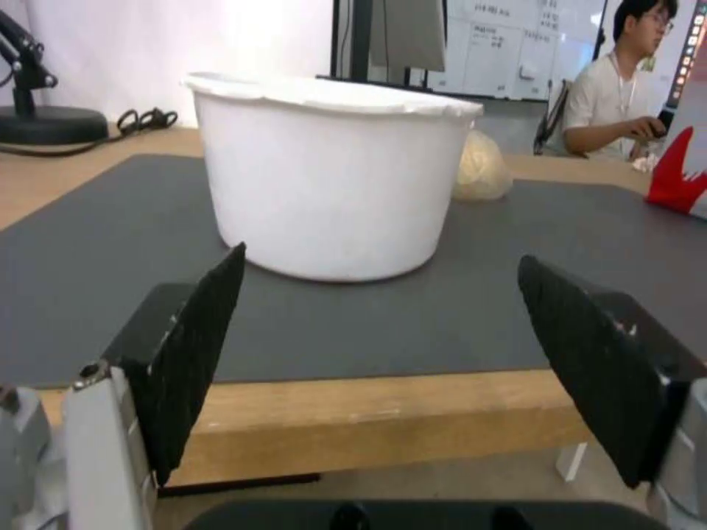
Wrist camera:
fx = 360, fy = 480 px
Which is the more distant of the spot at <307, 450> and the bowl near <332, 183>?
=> bowl near <332, 183>
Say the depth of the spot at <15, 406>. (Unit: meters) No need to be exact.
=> 0.07
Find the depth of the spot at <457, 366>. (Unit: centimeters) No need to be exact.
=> 19
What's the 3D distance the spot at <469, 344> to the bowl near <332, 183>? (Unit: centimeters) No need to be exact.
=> 10
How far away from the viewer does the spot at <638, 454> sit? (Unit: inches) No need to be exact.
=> 3
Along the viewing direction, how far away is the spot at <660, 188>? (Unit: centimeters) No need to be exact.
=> 52
